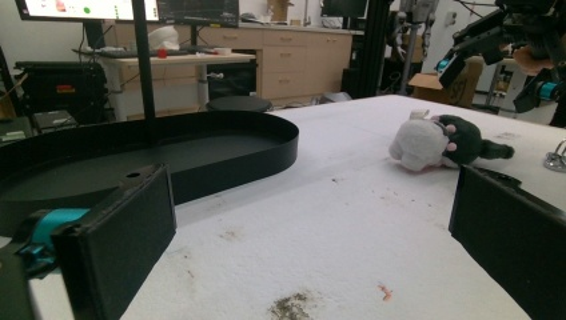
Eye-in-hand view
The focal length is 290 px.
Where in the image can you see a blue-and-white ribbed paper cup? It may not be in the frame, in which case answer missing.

missing

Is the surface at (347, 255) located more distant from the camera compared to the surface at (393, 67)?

No

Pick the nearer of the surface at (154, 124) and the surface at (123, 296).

The surface at (123, 296)

